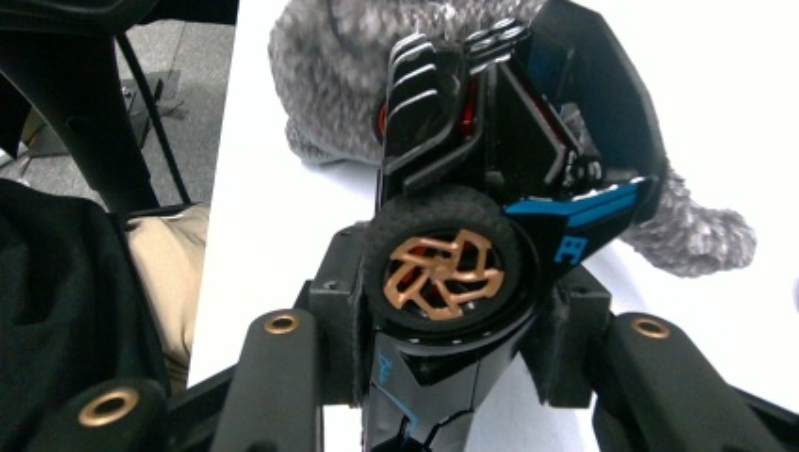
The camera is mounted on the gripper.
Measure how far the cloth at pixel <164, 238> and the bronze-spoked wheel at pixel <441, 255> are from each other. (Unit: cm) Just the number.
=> 30.6
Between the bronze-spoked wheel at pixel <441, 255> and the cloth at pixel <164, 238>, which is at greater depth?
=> cloth
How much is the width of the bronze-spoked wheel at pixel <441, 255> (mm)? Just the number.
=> 28
